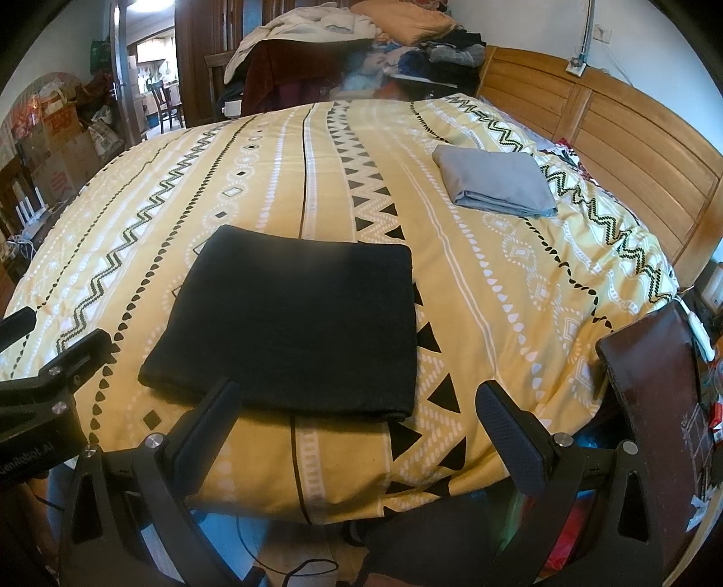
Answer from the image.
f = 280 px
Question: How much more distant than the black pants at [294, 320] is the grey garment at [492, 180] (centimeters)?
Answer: 26.6 cm

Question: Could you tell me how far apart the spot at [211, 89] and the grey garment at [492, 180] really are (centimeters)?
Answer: 196.2 cm

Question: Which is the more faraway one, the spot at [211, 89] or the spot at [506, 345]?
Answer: The spot at [211, 89]

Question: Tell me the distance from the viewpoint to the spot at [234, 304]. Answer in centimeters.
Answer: 31.9 cm

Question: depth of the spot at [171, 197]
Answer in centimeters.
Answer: 53.6 cm

